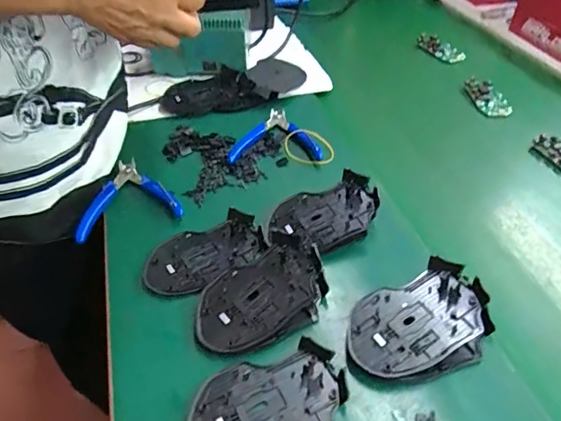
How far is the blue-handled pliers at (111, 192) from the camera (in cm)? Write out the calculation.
Edges: (74, 236), (182, 208)
Real span parallel to the image plane ~ 12.2 cm
Span in pixels = sqrt((182 - 74)**2 + (236 - 208)**2) = 112 px
Focal length ~ 460 px
Depth = focal length * real span / span in pixels = 460 * 12.2 / 112 = 50.1 cm
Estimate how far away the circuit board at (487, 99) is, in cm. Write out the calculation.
Edges: (470, 77), (506, 117)
Real span parallel to the image plane ~ 7.9 cm
Span in pixels = sqrt((506 - 470)**2 + (117 - 77)**2) = 54 px
Depth = focal length * real span / span in pixels = 460 * 7.9 / 54 = 67.3 cm
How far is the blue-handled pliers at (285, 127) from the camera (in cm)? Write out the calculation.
Edges: (227, 157), (323, 154)
Real span parallel to the image plane ~ 12.1 cm
Span in pixels = sqrt((323 - 227)**2 + (157 - 154)**2) = 96 px
Depth = focal length * real span / span in pixels = 460 * 12.1 / 96 = 58.0 cm
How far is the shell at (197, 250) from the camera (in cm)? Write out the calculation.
Edges: (142, 282), (254, 217)
Real span parallel to the image plane ~ 12.3 cm
Span in pixels = sqrt((254 - 142)**2 + (282 - 217)**2) = 129 px
Depth = focal length * real span / span in pixels = 460 * 12.3 / 129 = 43.9 cm
